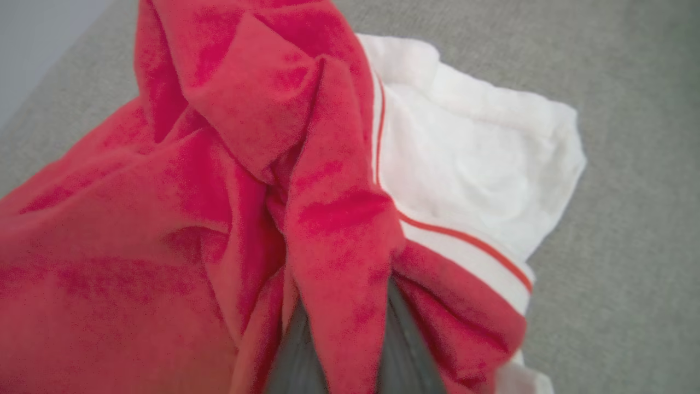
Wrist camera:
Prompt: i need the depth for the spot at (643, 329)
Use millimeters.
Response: 113 millimeters.

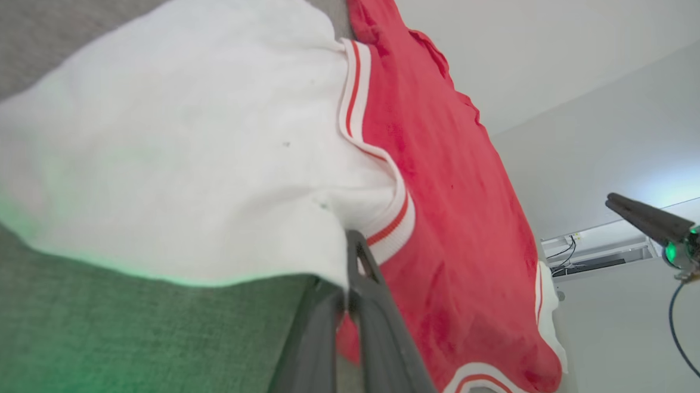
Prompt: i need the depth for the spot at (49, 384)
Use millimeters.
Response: 64 millimeters.

